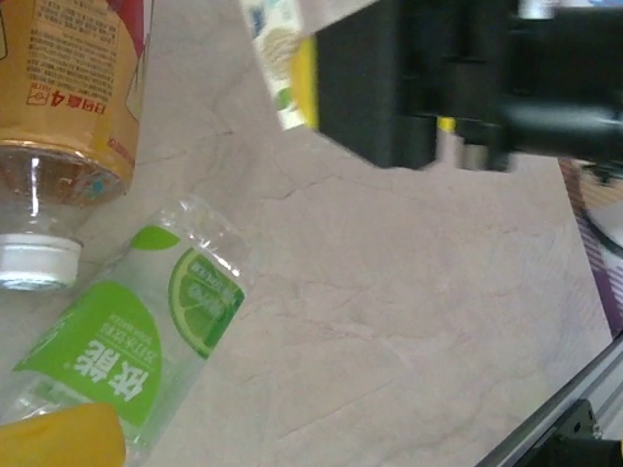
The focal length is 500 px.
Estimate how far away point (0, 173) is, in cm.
18.8
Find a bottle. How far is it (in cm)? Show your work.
Location: (130, 346)
Edge pixels: (77, 301), (185, 392)
Span in pixels = sqrt((185 - 77)**2 + (392 - 301)**2) = 141 px
Physical span ~ 5.5 cm
Depth = focal length * physical span / span in pixels = 500 * 5.5 / 141 = 19.5 cm
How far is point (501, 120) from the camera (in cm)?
18.4
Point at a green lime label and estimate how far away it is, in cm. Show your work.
Location: (204, 299)
Edge pixels: (169, 282), (228, 324)
Span in pixels = sqrt((228 - 169)**2 + (324 - 282)**2) = 72 px
Physical span ~ 3.2 cm
Depth = focal length * physical span / span in pixels = 500 * 3.2 / 72 = 22.2 cm
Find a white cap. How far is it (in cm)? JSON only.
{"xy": [23, 261], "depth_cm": 18.5}
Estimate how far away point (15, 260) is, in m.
0.183
